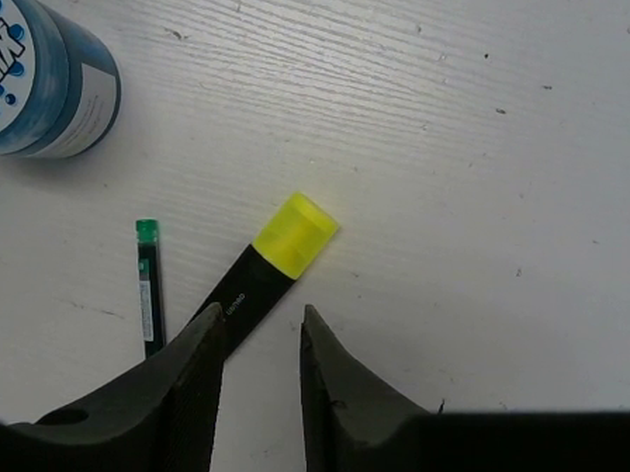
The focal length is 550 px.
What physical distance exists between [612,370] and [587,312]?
0.031m

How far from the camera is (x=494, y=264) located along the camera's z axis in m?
0.258

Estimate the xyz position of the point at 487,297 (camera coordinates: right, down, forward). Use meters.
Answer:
(0.080, 0.029, 0.260)

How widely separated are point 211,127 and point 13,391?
173 mm

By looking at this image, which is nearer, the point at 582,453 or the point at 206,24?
the point at 582,453

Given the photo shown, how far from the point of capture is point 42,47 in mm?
191

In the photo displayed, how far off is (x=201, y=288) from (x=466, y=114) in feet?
0.481

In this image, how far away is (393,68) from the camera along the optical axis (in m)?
0.250

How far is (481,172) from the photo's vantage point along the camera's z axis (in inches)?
9.98

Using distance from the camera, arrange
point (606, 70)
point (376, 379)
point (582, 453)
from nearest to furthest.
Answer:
point (582, 453) < point (376, 379) < point (606, 70)

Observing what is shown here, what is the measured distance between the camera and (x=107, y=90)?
0.240 meters

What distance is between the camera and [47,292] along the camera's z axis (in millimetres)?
269

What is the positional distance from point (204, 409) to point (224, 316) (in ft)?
0.465

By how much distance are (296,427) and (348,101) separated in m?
0.159

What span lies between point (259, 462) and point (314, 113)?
0.175 m

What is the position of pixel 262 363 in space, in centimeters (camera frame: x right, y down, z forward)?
(-2.6, 6.3, 26.8)

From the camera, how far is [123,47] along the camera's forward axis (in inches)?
9.98

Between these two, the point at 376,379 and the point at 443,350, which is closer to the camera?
the point at 376,379

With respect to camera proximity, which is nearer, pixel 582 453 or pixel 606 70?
pixel 582 453

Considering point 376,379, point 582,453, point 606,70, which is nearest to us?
point 582,453

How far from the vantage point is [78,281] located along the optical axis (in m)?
0.267

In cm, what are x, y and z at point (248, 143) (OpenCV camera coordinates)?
(-3.1, -4.3, 25.6)

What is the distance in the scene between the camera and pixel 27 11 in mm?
188
